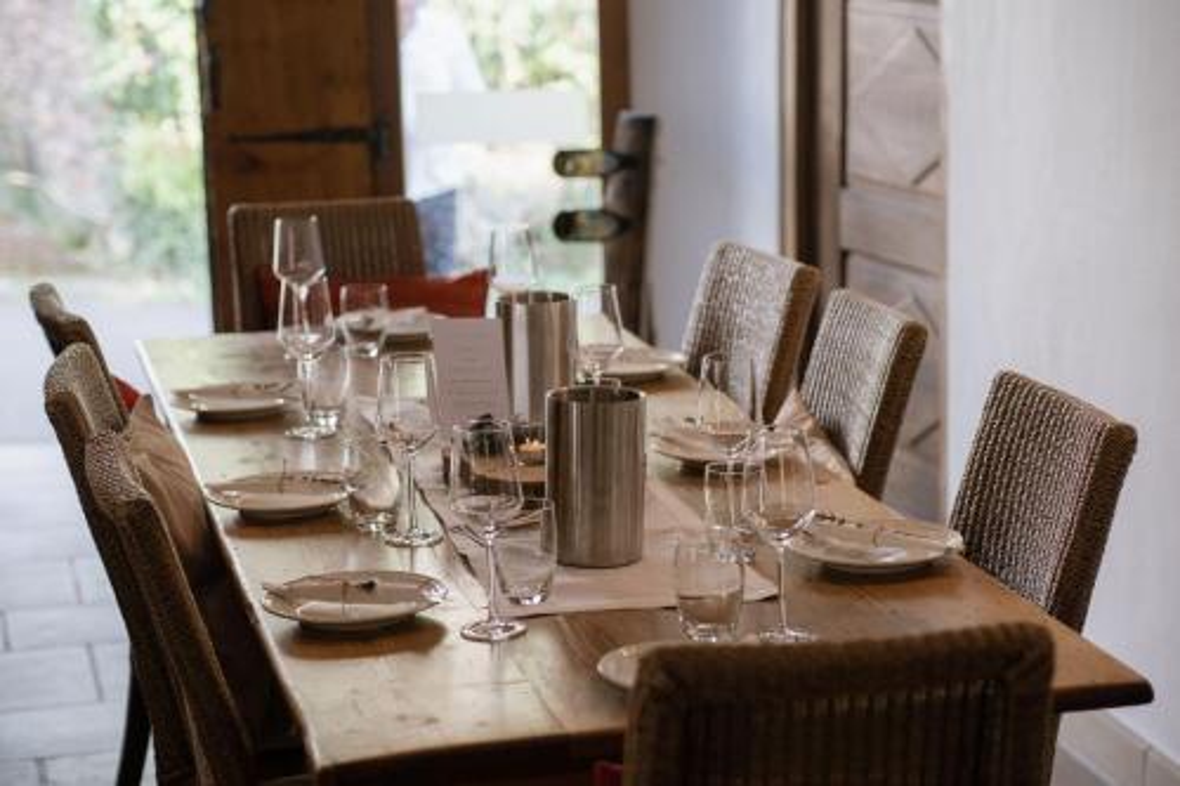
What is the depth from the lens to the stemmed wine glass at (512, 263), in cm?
387.9
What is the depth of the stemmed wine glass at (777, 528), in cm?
222.9
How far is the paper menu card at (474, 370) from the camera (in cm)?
282.0
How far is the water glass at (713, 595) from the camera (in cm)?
209.0
